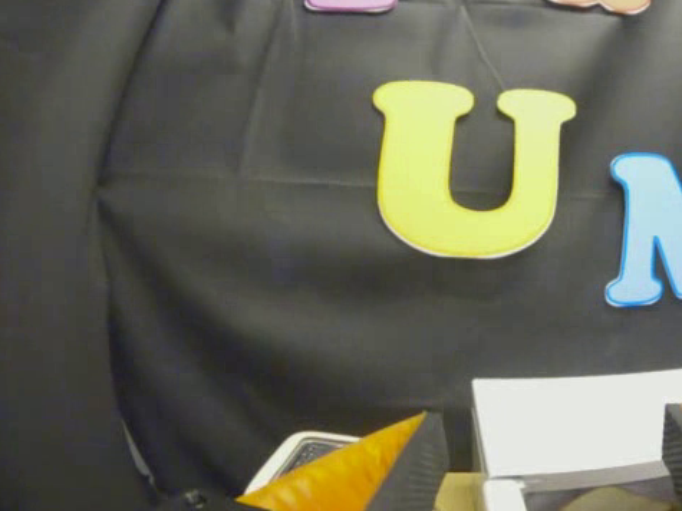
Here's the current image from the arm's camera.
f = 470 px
i need the depth for the surface at (401, 63)
Tell me briefly. -> The camera sees the surface at (401, 63) at a depth of 73.2 cm.
Distance of the surface at (615, 467) relative to the surface at (401, 63)? Tell me briefly. -> Taking depth into account, the surface at (401, 63) and the surface at (615, 467) are 74.1 cm apart.
Find the depth of the surface at (639, 249). Tell me briefly. -> The surface at (639, 249) appears at a camera distance of 66.8 cm.
